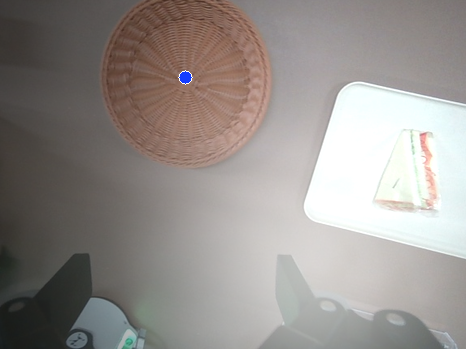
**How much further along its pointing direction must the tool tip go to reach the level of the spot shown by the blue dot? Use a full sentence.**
Along the gripper's pointing direction, the spot shown by the blue dot lies ahead of the fingertips by 42.9cm.

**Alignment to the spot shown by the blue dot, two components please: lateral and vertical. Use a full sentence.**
To point right at the spot shown by the blue dot, I need to shift 2.8cm left and 12.9cm up.

